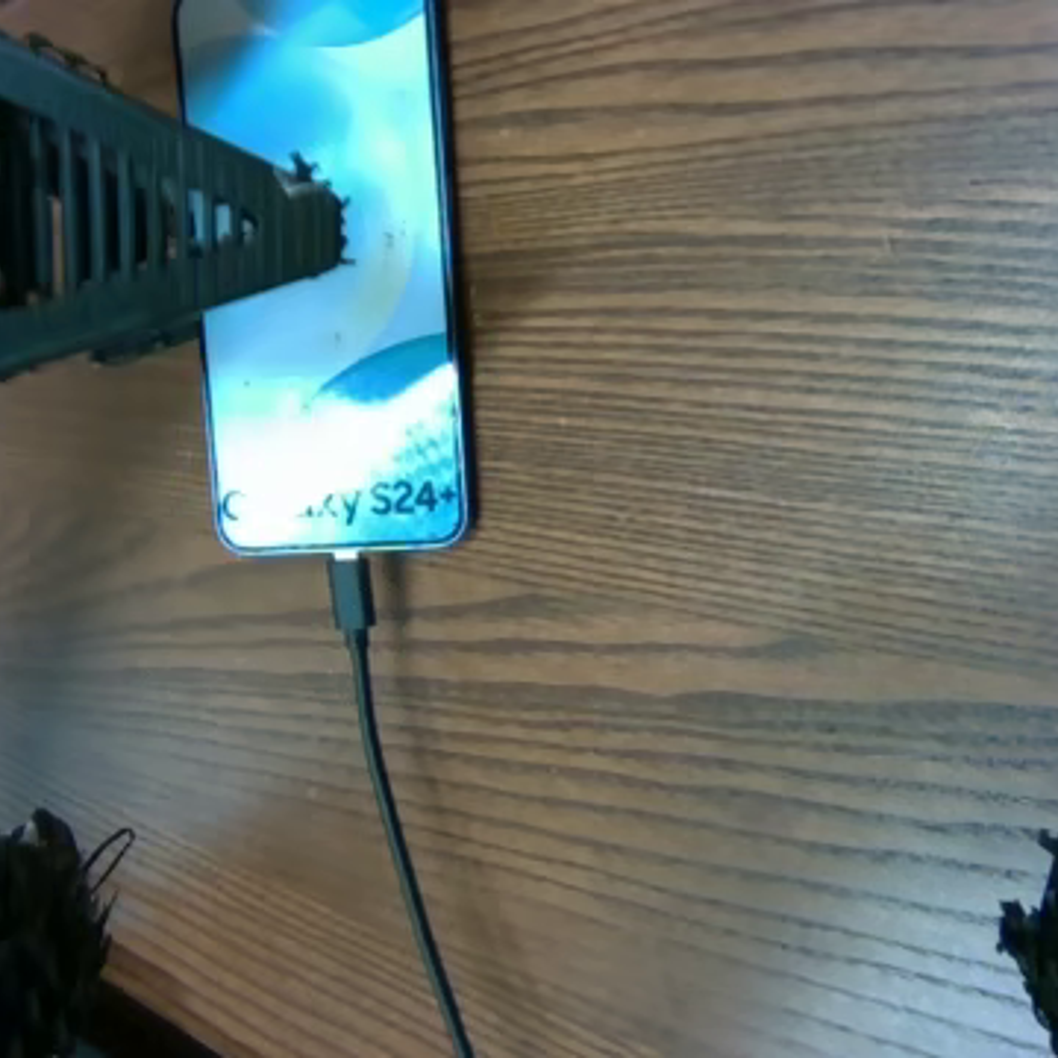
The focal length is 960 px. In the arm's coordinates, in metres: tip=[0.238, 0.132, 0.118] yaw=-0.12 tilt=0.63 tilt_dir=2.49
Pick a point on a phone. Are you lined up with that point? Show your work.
Phone: pixel (310, 72)
Where the gripper would land if it went straight down: (911, 626)
Error right in the image ≈ -0.168 m
Error up in the image ≈ 0.140 m
Image right, in the arm's axes = (cos(yaw), sin(yaw)) = (cos(-0.12), sin(-0.12)) = (0.993, -0.120)
Image up, in the arm's axes = (-sin(yaw), cos(yaw)) = (0.120, 0.993)
Move = error right · image right + error up · image up = -0.168 · (0.993, -0.120) + 0.140 · (0.120, 0.993) = (-0.150, 0.159) m
Goal = tip + move = (0.238, 0.132) + (-0.150, 0.159) = (0.088, 0.291) m
Length of the move = √((-0.150)² + 0.159²) = 0.219 m
Lined up (within 0.02 m)? 0.219 ≥ 0.02, so no
